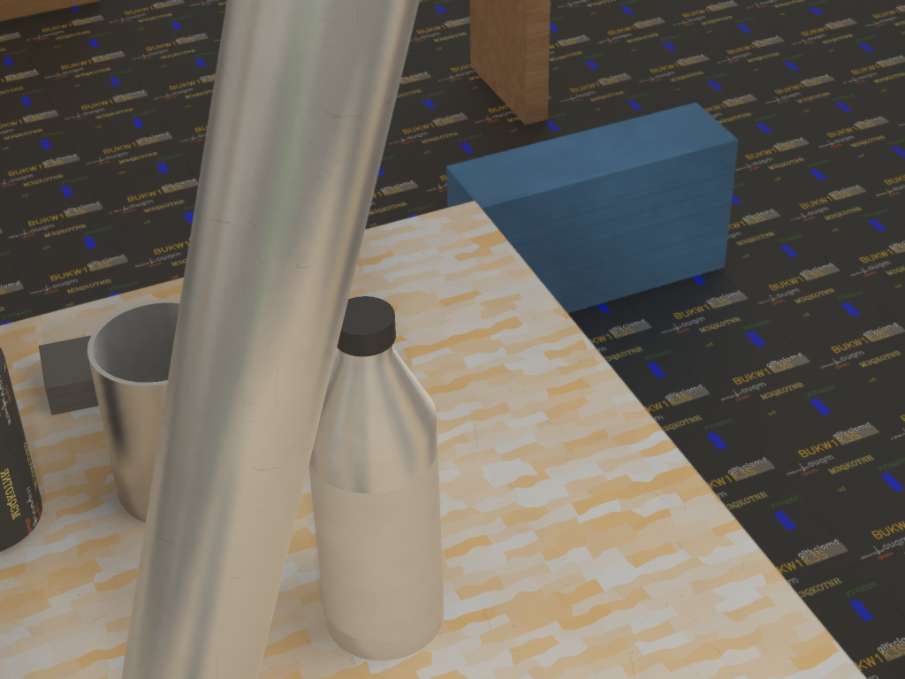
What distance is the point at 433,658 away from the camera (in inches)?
33.38

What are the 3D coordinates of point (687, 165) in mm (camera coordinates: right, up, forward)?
(348, 257, 2322)

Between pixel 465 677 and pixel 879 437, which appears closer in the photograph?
pixel 465 677

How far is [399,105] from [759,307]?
0.847m

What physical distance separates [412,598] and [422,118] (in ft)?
6.922

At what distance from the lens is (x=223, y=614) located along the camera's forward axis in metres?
0.455

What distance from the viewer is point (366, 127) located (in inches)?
14.22

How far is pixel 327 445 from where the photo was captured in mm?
760

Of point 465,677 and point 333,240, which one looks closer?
point 333,240

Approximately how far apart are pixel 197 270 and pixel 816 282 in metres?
2.158

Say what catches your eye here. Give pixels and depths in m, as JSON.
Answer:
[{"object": "bottle", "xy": [377, 494], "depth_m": 0.769}]

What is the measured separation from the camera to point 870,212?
2.599 meters

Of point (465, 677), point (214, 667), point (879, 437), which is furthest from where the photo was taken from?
point (879, 437)

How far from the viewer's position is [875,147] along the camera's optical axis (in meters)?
2.756

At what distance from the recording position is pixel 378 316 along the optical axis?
0.740 meters

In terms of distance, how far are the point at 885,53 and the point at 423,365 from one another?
2.227m

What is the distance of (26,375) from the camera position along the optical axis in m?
1.042

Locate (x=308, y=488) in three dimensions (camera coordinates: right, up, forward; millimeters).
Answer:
(-88, -90, 952)
